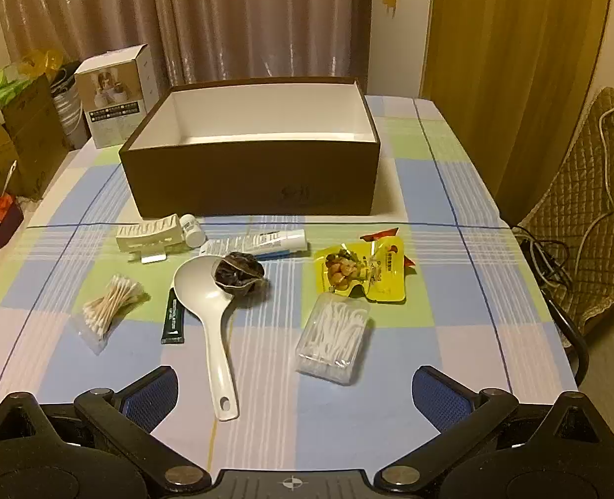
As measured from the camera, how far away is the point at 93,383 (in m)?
0.332

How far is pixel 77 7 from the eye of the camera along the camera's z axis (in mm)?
1223

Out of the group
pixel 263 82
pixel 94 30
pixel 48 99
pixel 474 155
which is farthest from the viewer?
pixel 94 30

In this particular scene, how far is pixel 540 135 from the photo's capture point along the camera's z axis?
87.3 centimetres

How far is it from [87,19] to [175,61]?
53.5 cm

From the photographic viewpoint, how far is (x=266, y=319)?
39.8 cm

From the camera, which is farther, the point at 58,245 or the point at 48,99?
the point at 48,99

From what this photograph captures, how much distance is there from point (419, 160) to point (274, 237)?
12.86 inches

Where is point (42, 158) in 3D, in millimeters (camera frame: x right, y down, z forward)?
(-1035, -385, 1162)

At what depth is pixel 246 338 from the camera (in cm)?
38.0

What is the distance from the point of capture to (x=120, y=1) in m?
1.236

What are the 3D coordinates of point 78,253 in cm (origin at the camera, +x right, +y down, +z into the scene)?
(-33.7, -0.1, 47.5)

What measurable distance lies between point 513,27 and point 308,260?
2.515ft

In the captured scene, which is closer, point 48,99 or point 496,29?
point 496,29

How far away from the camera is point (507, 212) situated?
1.072 m

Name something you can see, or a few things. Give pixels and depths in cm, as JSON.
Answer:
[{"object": "white spoon", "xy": [209, 314], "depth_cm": 38.5}, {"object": "dark green tube", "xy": [173, 318], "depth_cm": 39.2}, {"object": "white tube", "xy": [268, 241], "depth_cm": 45.5}, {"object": "checked counter", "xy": [392, 413], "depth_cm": 31.9}, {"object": "yellow snack packet", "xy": [362, 270], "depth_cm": 42.0}, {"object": "open brown container", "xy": [253, 180], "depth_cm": 48.0}]

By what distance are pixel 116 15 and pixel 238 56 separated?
0.625 metres

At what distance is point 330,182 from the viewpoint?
481 millimetres
